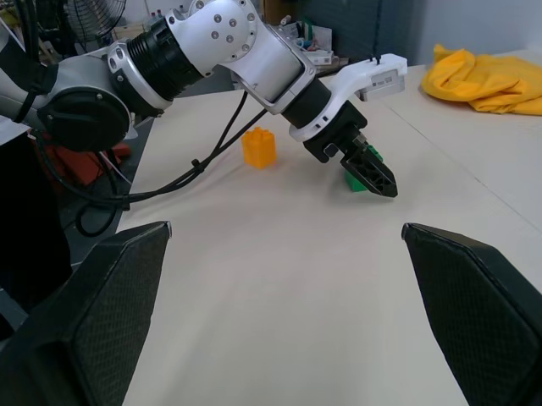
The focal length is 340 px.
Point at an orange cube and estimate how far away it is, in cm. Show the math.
Position in the image: (258, 145)
Edge pixels: (257, 126), (260, 168)
Span in the image = sqrt((260 - 257)^2 + (168 - 126)^2) = 42 px
True span ≈ 5.2 cm
Distance from the camera = focal length * true span / span in the image = 340 * 5.2 / 42 = 42.1 cm
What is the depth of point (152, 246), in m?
0.086
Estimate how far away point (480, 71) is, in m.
0.554
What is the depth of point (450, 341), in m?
0.077
